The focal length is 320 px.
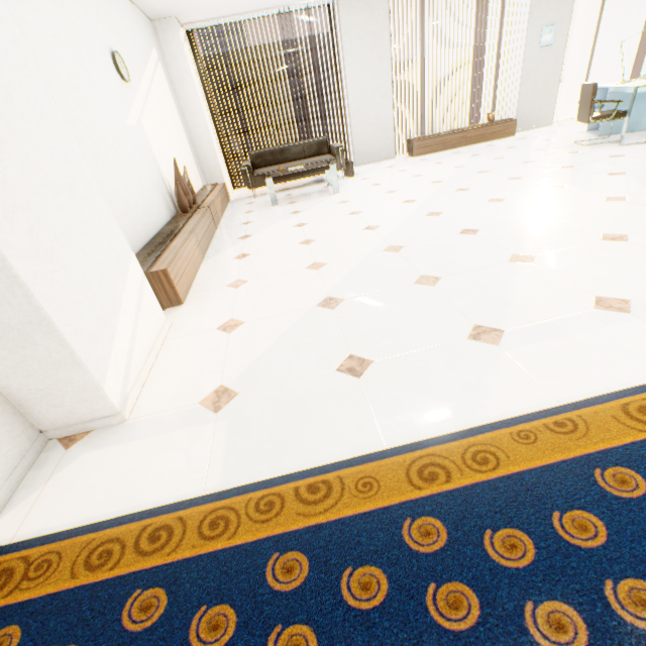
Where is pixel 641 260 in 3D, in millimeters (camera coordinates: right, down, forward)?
(2122, -414, 2152)

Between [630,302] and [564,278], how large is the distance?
39cm

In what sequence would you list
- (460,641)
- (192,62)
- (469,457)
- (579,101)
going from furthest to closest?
(192,62) > (579,101) > (469,457) > (460,641)

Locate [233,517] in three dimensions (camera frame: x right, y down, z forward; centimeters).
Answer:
(-32, 70, 117)

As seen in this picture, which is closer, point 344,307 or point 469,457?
point 469,457

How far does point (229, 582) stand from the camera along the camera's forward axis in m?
1.00

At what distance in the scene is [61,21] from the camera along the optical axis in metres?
2.73

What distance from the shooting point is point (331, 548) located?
3.39 feet

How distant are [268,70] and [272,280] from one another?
63120 mm

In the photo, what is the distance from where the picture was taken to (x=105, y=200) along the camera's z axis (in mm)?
2014

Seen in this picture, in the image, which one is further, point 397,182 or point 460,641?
point 397,182

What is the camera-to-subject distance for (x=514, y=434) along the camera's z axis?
1.25 metres

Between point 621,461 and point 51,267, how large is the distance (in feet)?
7.76

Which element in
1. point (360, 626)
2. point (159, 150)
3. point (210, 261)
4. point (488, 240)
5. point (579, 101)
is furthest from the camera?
point (579, 101)

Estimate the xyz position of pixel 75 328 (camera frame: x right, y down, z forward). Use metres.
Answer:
(-1.15, 0.03, 1.50)

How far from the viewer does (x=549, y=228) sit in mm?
2840

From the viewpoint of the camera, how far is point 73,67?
2756 mm

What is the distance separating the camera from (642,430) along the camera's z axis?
3.88ft

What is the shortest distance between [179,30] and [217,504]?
772 cm

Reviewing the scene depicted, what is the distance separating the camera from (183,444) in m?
1.50

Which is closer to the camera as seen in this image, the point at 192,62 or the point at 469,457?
the point at 469,457

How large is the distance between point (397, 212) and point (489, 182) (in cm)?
157

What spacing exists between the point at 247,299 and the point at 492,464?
81.8 inches
